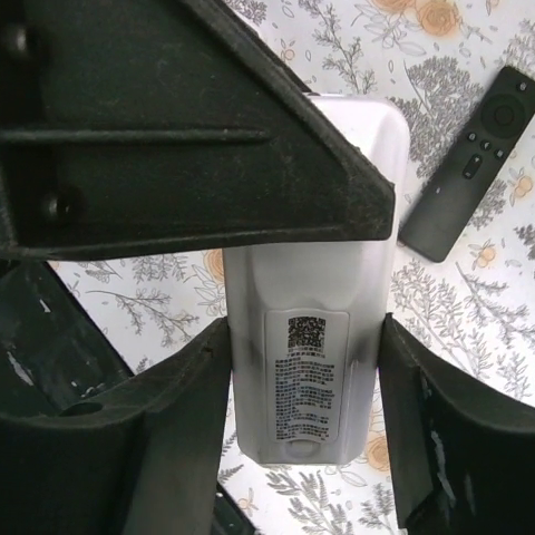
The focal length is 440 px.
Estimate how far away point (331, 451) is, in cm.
15.1
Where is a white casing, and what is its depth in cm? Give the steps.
Position in the image: (280, 283)
Opposite edges: (225, 268), (388, 291)
Size in pixels = sqrt((388 - 225)^2 + (291 - 268)^2) = 165 px
True size: about 4.7 cm
Distance = focal length * true size / size in pixels = 440 * 4.7 / 165 = 12.5 cm
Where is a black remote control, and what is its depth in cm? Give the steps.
Position in the image: (453, 194)
Opposite edges: (418, 251), (524, 76)
Size in pixels = sqrt((524 - 418)^2 + (251 - 76)^2) = 205 px
True size: about 14.8 cm
Distance = focal length * true size / size in pixels = 440 * 14.8 / 205 = 31.8 cm
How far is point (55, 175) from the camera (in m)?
0.088
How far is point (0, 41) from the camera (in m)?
0.073
